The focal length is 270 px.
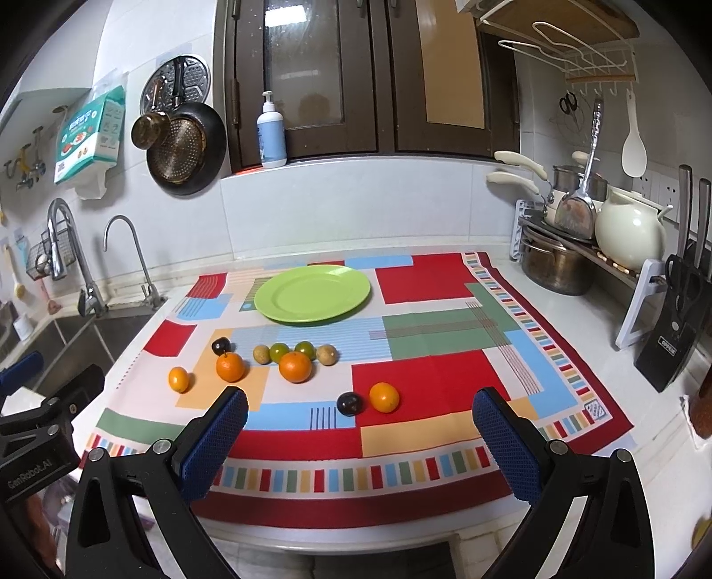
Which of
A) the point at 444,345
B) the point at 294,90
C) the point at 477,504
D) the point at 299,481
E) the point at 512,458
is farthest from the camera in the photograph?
the point at 294,90

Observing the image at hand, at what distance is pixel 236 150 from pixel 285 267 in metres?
0.33

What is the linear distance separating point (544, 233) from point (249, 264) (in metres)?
0.68

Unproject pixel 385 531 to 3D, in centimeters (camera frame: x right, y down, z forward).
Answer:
(2.1, 18.6, 17.0)

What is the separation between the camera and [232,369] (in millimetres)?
320

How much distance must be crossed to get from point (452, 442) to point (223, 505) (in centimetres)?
23.7

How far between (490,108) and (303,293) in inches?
26.11

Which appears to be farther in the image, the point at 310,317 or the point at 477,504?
the point at 310,317

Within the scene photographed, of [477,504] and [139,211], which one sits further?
[139,211]

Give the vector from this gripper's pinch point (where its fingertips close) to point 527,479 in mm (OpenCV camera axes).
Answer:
(49, 15, -71)

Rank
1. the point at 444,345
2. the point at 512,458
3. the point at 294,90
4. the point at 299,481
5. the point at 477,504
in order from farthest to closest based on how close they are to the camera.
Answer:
the point at 294,90 > the point at 444,345 > the point at 299,481 > the point at 477,504 > the point at 512,458

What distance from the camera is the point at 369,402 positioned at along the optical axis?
300 millimetres

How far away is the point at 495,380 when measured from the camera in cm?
31.3

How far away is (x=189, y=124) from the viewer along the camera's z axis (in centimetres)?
40.0

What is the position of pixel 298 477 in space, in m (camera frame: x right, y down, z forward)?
(-0.059, 0.162, 0.220)

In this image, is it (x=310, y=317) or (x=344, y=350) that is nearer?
(x=344, y=350)

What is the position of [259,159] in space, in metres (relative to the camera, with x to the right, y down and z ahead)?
(-0.243, -0.354, 0.563)

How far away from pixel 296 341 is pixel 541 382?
0.35 m

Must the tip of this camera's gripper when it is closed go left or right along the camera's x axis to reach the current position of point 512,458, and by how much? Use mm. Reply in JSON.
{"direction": "right", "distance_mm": 48}

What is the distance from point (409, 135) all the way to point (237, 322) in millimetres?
562

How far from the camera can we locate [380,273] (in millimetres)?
593

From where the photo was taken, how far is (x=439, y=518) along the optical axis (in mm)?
175

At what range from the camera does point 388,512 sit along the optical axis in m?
0.19

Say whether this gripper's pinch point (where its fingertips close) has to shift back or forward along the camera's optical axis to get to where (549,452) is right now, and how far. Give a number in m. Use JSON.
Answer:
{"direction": "back", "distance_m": 0.070}

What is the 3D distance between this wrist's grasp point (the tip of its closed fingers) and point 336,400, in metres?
0.19

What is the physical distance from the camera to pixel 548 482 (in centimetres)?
4.8

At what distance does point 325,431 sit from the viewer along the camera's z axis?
26.9 centimetres
